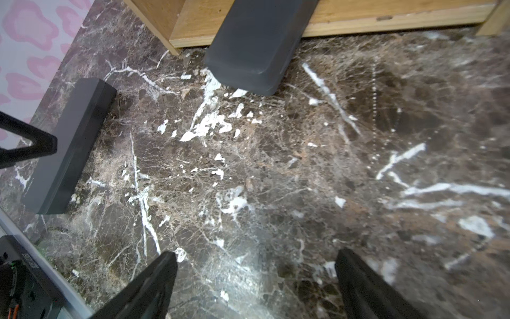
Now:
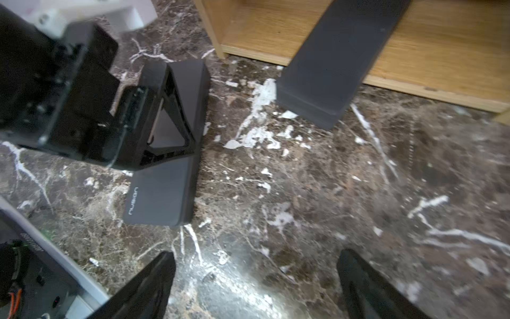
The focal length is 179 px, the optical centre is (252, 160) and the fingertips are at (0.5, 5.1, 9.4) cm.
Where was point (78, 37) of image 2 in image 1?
out of view
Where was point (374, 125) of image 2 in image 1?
[329, 80]
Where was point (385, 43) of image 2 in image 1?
out of view
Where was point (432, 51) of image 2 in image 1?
out of view
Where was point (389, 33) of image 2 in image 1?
out of view
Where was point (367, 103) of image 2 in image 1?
[320, 58]
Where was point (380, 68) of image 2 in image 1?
[323, 13]
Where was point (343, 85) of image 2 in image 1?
[271, 40]
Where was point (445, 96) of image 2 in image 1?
[404, 21]
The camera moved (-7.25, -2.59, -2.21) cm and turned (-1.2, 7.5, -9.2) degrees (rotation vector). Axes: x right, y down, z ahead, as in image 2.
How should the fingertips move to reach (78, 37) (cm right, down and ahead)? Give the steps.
Match in image 1: out of view, so can't triangulate
Depth by eye ≈ 9.6 cm
Right of the camera ≈ -9.4 cm
Down from the camera ≈ -6.2 cm
Offset = (right, down, depth) - fingertips = (-9.4, -6.2, 9.6) - (0.5, 5.1, 9.4) = (-9.9, -11.3, 0.2) cm
Between the fingers? no
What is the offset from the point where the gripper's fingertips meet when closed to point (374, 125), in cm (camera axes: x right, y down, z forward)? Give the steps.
Match in image 1: (329, 80)
Lens distortion: small
With the camera's turn undone = (329, 80) rotated by (1.2, -7.5, 9.2) degrees = (315, 91)
Shift in x = 315 - 374 = -59 px
Pixels from centre = 315 - 252 = 63 px
Depth = (focal length * move right - pixels from centre * move ahead) / shift = (179 * (-7.25) - 63 * (-2.21)) / (-59) = (-1297.75 - (-139.23)) / (-59) = -1158.52 / (-59) = 19.6 cm
Right of the camera ≈ 13.4 cm
Down from the camera ≈ -3.6 cm
Offset = (right, down, depth) - fingertips = (13.4, -3.6, 19.6) - (0.5, 5.1, 9.4) = (12.9, -8.7, 10.2) cm
Between the fingers? no
